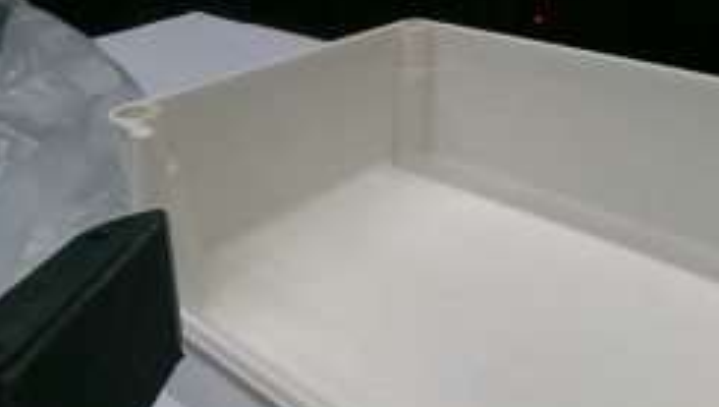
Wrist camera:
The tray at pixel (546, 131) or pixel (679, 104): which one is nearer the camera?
pixel (679, 104)

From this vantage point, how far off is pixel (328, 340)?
25.4 cm

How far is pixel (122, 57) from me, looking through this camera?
57.5 cm

